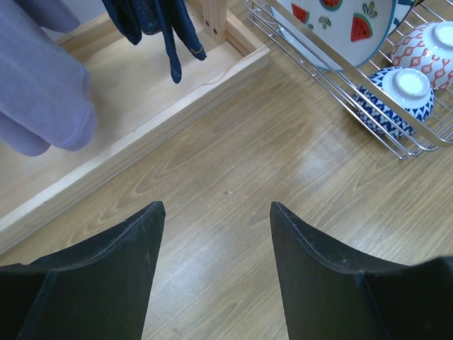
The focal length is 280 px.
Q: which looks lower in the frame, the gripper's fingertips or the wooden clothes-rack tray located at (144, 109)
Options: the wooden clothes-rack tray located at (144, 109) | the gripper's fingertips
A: the gripper's fingertips
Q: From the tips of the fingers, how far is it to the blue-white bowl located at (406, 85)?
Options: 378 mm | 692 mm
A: 378 mm
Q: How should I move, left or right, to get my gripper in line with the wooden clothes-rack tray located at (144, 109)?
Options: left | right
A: left
